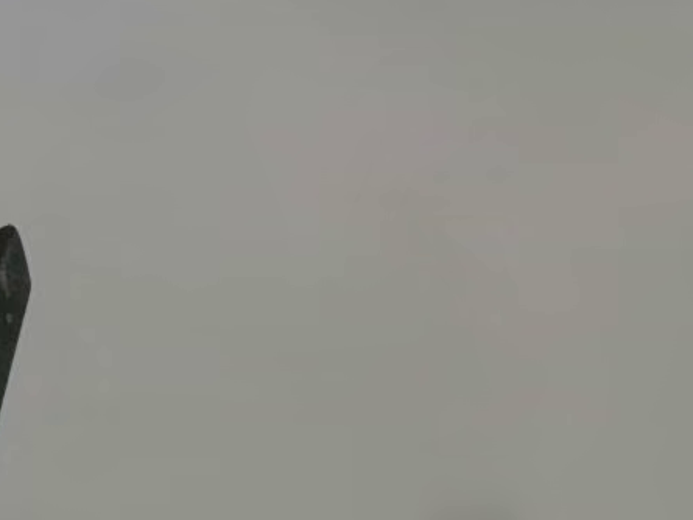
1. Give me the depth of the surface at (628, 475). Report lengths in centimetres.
21.5 centimetres.
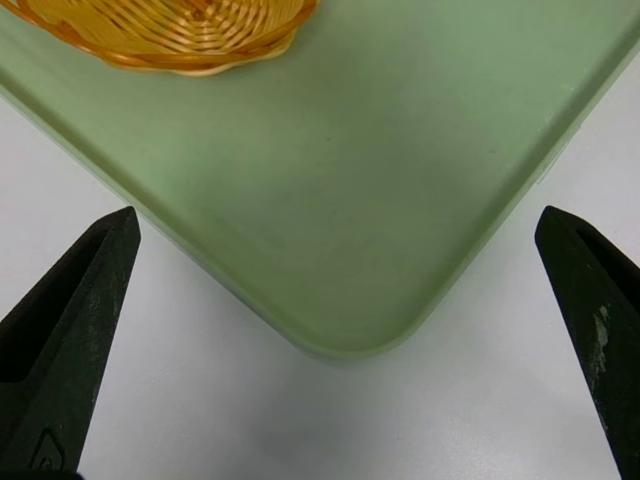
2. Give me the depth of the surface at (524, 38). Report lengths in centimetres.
22.3 centimetres.
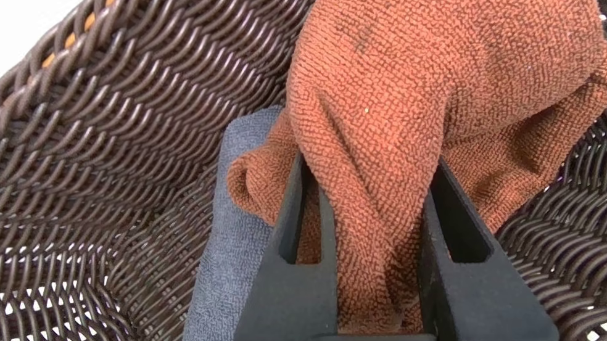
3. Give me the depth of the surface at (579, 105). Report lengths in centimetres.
10.6 centimetres.
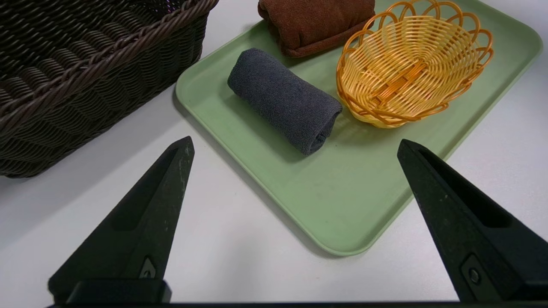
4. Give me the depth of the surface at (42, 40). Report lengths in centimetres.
32.4 centimetres.
